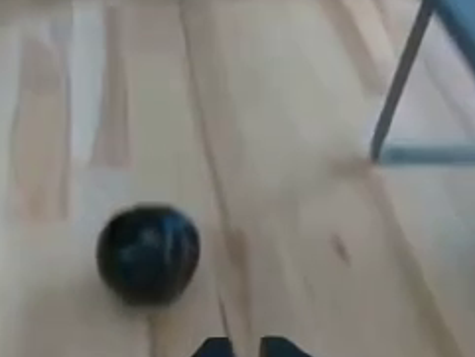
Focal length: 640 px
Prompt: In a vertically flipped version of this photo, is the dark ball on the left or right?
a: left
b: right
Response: a

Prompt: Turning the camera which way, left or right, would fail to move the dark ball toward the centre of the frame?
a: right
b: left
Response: a

